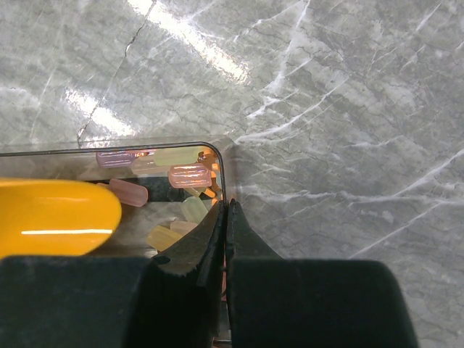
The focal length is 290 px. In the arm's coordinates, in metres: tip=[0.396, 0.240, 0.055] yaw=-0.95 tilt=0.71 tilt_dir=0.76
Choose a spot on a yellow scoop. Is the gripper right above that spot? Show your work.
Yellow scoop: pixel (48, 217)
Going straight down, the gripper lands at: (237, 189)
Offset right in the image ≈ -0.116 m
Offset up in the image ≈ -0.015 m
Image right, in the arm's axes = (cos(yaw), sin(yaw)) = (cos(-0.95), sin(-0.95)) = (0.582, -0.813)
Image up, in the arm's axes = (-sin(yaw), cos(yaw)) = (0.813, 0.582)
Move = offset right * image right + offset up * image up = -0.116 * (0.582, -0.813) + (-0.015) * (0.813, 0.582) = (-0.080, 0.086) m
Target = tip + move = (0.396, 0.240) + (-0.080, 0.086) = (0.316, 0.326) m
Length of the move = sqrt((-0.080)^2 + 0.086^2) = 0.117 m
Lined up (within 0.02 m)? 0.117 >= 0.02, so no
